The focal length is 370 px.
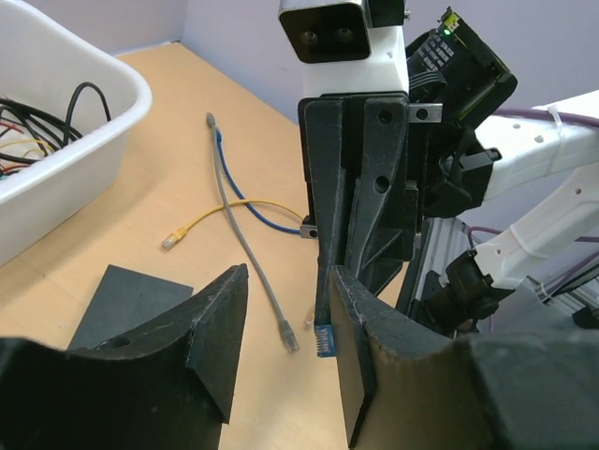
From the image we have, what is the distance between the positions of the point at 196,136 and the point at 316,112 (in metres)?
0.52

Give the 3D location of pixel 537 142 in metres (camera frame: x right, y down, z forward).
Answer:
(0.209, -0.078, 0.321)

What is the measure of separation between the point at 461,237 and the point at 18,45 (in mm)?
855

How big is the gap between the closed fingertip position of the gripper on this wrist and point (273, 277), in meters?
0.39

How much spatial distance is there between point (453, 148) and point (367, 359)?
25.8cm

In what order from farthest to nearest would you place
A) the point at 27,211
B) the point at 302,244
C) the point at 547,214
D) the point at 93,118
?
1. the point at 302,244
2. the point at 93,118
3. the point at 547,214
4. the point at 27,211

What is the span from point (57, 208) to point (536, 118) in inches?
19.45

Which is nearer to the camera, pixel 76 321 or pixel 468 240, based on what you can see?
pixel 76 321

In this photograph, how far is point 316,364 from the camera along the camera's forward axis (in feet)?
1.57

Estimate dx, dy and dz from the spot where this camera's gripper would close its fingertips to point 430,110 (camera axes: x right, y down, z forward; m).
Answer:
(0.074, -0.080, 0.045)

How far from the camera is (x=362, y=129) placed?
0.20m

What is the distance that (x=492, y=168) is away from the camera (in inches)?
12.09

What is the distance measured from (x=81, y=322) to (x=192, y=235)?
0.19 metres

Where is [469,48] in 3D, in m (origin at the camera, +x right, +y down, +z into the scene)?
(0.106, -0.115, 0.230)

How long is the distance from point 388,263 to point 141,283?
0.31 m

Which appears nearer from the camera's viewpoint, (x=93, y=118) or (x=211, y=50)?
(x=93, y=118)

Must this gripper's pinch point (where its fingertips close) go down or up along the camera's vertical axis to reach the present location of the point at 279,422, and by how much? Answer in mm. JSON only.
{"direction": "down", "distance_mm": 200}

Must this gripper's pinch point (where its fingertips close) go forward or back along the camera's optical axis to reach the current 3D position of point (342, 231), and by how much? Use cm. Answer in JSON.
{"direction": "forward", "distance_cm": 4.2}

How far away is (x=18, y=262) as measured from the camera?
0.40 metres

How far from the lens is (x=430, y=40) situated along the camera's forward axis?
9.65 inches

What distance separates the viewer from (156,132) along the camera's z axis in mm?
622

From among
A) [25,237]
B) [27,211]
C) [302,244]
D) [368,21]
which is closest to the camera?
[368,21]

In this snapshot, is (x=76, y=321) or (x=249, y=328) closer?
(x=76, y=321)

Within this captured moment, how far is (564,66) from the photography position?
24.31 inches

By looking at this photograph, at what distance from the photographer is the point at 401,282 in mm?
648

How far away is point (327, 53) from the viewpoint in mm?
197

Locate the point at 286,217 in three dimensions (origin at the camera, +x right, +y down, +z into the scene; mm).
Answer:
(-26, -21, 632)
